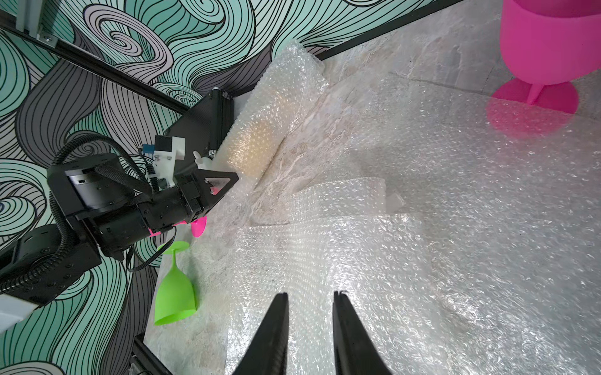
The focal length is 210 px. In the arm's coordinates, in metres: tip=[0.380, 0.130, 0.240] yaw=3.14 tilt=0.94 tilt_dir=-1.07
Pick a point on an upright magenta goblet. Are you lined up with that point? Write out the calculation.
Upright magenta goblet: pixel (549, 42)
Spot straight below the gripper: (402, 277)
Offset right in the image ≈ 0.133 m
Offset up in the image ≈ 0.142 m
Image right, in the arm's axes = (cos(yaw), sin(yaw)) = (cos(3.14), sin(3.14)) = (-1.000, 0.002)
Image up, in the arm's axes = (-sin(yaw), cos(yaw)) = (-0.002, -1.000)
Move = offset right × image right + offset up × image up = 0.133 × (-1.000, 0.002) + 0.142 × (-0.002, -1.000) = (-0.133, -0.142) m
Goal = tip + move = (0.380, 0.130) + (-0.133, -0.142) = (0.247, -0.012) m
Length of the move = √((-0.133)² + (-0.142)²) = 0.195 m
Lined up (within 0.02 m)? 0.195 ≥ 0.02, so no
